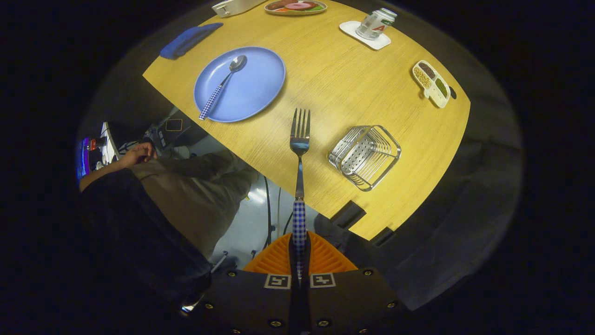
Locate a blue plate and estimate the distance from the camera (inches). (x=247, y=89), 9.7 inches
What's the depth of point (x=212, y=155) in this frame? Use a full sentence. The z-distance from the camera to point (x=212, y=155) is 23.0 inches.
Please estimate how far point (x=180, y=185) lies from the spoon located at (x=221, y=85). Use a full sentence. The Euclidean distance from point (x=180, y=185) to the spoon located at (x=221, y=85) measures 10.1 inches.
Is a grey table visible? No
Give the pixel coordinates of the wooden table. (x=334, y=79)
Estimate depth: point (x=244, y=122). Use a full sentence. The distance from the camera to point (x=244, y=122) is 10.9 inches.
